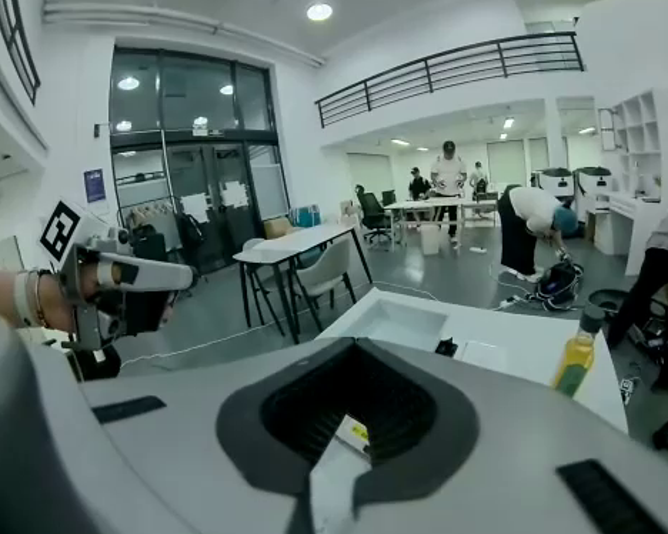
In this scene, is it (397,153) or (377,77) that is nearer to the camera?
(377,77)

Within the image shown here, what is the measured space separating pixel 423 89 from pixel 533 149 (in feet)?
10.259

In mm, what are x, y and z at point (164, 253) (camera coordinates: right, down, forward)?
(-2340, -117, 2637)

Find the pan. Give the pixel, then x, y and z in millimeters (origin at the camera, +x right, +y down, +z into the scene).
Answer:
[397,321], at (134, 120, 449)

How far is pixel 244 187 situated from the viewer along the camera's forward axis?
414.3 centimetres

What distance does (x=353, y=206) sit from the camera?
17.778 ft

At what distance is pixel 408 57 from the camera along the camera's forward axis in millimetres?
2718

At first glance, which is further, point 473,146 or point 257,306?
point 473,146

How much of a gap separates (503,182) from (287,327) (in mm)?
5655

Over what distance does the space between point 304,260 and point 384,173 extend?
5.053 meters

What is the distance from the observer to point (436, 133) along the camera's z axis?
153.29 inches

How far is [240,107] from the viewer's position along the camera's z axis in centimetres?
367.4

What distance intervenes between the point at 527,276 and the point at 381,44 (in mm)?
4847

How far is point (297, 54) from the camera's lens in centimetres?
350.8

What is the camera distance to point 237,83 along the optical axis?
136.00 inches

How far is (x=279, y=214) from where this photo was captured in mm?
4794

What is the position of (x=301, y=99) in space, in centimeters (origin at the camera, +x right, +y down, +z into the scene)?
(-87.2, -393.5, 421.3)

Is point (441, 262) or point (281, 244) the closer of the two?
point (281, 244)

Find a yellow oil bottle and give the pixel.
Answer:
(574,357)
